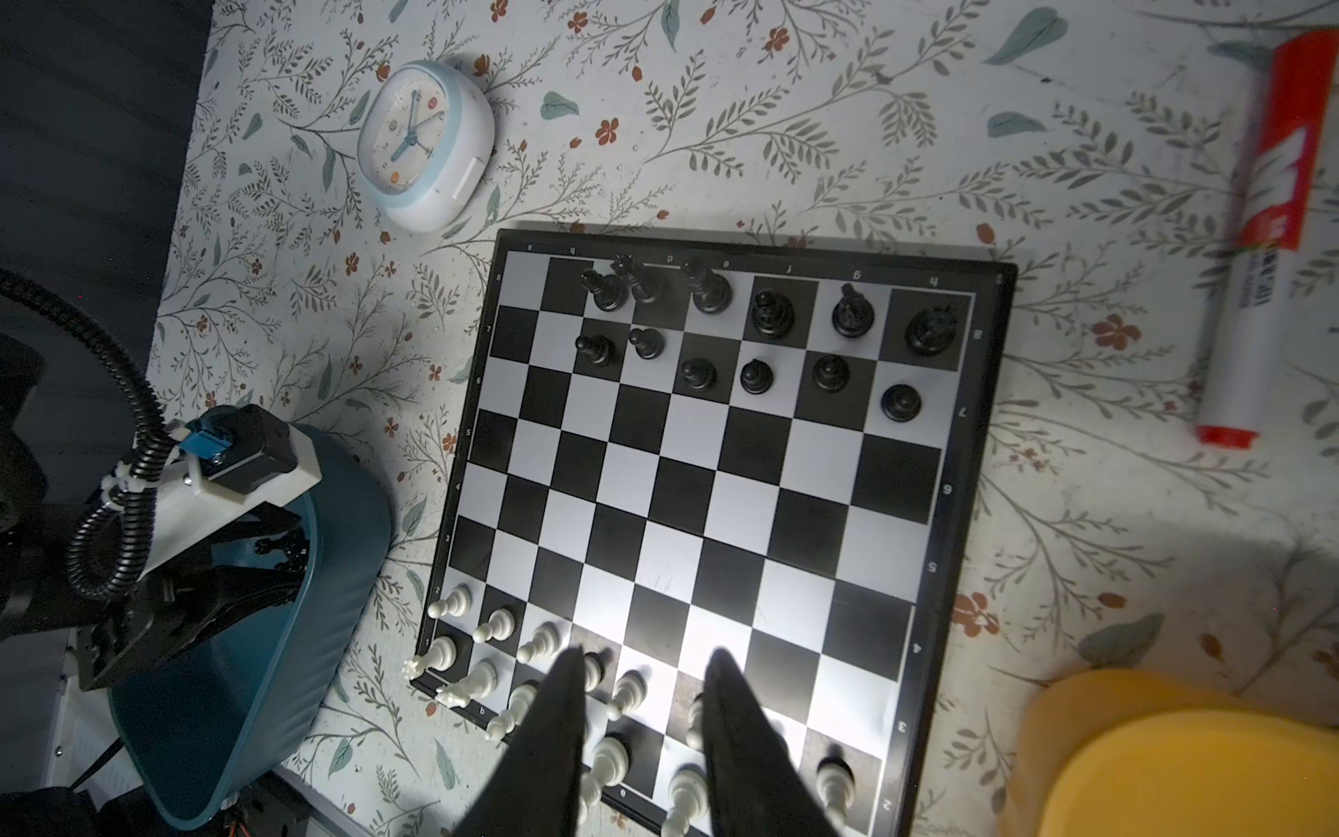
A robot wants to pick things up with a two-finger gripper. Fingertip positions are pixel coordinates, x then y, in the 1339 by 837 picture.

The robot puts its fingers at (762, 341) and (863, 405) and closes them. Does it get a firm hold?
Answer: No

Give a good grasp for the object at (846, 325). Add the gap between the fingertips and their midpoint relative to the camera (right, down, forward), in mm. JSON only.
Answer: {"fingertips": [[826, 349], [878, 287]], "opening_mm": 33, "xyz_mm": [93, -38, 214]}

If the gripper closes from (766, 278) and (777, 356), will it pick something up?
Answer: Yes

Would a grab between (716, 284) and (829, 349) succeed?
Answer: No

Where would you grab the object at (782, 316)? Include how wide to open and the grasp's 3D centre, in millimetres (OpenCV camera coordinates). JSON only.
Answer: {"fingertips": [[764, 283], [780, 350]], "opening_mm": 32, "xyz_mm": [60, -41, 227]}

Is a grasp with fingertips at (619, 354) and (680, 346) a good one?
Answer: Yes

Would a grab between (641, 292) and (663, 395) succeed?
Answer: No

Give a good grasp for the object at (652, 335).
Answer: [[623, 332], [680, 358]]

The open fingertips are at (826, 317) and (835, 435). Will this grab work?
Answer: No

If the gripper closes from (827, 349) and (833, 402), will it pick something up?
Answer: Yes

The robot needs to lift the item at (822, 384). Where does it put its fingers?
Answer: [[819, 349], [843, 402]]

